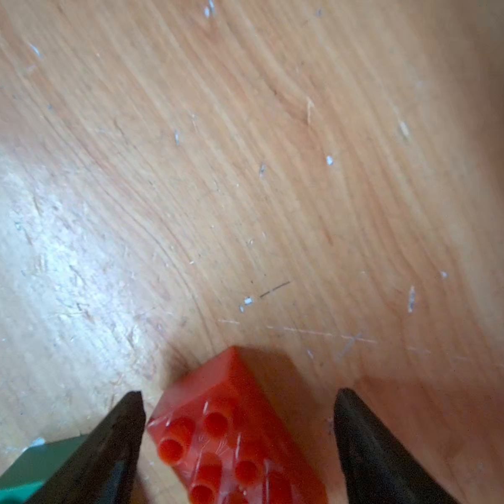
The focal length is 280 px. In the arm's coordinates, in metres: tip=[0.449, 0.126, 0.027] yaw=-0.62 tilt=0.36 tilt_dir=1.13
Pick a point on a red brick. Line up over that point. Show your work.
Red brick: at (229, 436)
Going straight down, the gripper lands at: (242, 407)
Error right in the picture ≈ -0.003 m
Error up in the picture ≈ -0.002 m
Picture right, in the arm's axes = (cos(yaw), sin(yaw)) = (cos(-0.62), sin(-0.62)) = (0.814, -0.581)
Picture up, in the arm's axes = (-sin(yaw), cos(yaw)) = (0.581, 0.814)
Move = error right × picture right + error up × picture up = -0.003 × (0.814, -0.581) + (-0.002) × (0.581, 0.814) = (-0.004, 0.000) m
Target = tip + move = (0.449, 0.126) + (-0.004, 0.000) = (0.445, 0.126) m
Distance to move = √((-0.004)² + 0.000²) = 0.004 m
Lined up to begin with (within 0.02 m)? 0.004 < 0.02, so yes
